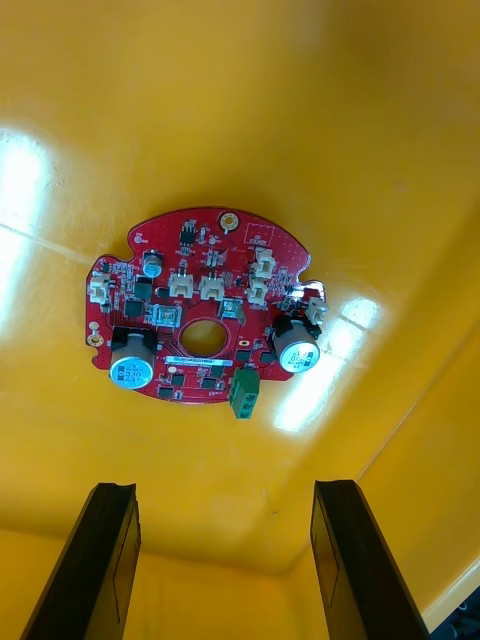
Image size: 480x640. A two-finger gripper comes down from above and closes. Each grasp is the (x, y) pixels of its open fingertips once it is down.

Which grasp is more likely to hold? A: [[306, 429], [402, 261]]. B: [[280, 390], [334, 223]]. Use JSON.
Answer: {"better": "B", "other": "misses"}

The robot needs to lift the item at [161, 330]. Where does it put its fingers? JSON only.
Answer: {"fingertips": [[257, 419], [330, 263]]}

